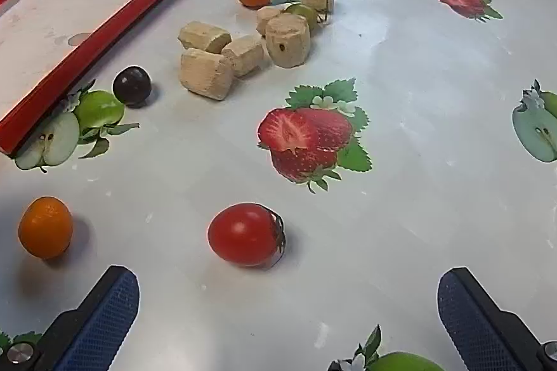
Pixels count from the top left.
For a person facing the camera, which one is on their left, the tomato at <245, 233> or the orange at <45, 227>?
a) the orange b) the tomato
b

To line the orange at <45, 227> up vertically with the tomato at <245, 233> in the picture, must the orange at <45, 227> slide to the left?
a) yes b) no
b

